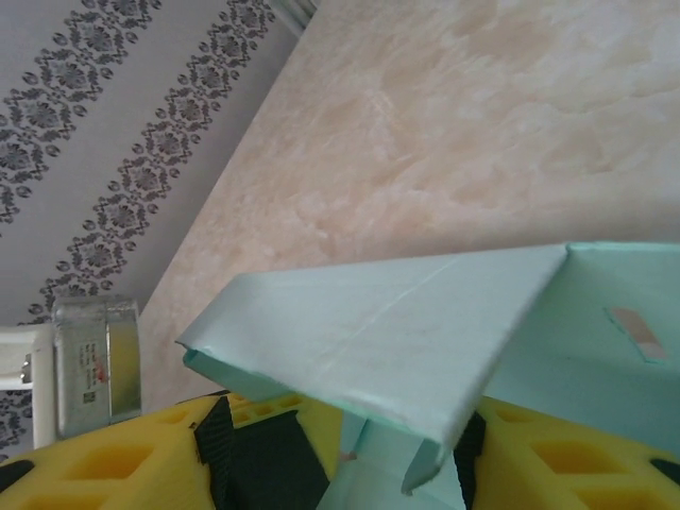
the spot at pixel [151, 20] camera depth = 55.1 cm
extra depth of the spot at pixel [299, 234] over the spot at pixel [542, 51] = 9.6 cm
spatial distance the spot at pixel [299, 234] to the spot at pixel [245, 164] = 21.1 cm
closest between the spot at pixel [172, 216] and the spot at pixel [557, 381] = the spot at pixel [557, 381]
